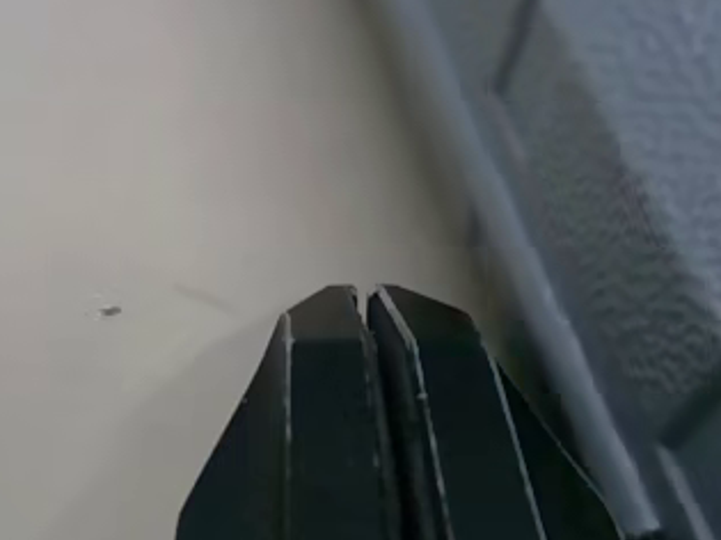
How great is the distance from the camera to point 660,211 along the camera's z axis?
6.6 centimetres

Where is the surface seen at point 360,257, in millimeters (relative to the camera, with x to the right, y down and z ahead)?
(0, -1, 111)

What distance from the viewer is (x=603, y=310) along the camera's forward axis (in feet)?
0.233

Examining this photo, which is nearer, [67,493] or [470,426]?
[470,426]

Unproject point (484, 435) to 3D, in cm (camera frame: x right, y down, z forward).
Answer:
(0.9, 1.2, 6.4)

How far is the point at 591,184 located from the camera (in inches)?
2.82

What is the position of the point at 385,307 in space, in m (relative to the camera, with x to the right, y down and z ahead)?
(0.002, 0.003, 0.075)

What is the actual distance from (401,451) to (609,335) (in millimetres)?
19

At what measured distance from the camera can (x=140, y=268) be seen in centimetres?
11.1

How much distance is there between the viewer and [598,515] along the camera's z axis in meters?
0.061

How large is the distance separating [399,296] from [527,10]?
0.088 ft

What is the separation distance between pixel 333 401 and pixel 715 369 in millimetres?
27

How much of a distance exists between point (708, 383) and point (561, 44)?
30 mm

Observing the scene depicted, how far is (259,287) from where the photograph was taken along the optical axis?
0.359 feet

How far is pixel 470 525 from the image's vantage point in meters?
0.059

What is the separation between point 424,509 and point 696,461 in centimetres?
2.1

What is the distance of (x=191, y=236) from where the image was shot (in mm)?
114

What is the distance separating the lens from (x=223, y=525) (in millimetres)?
60
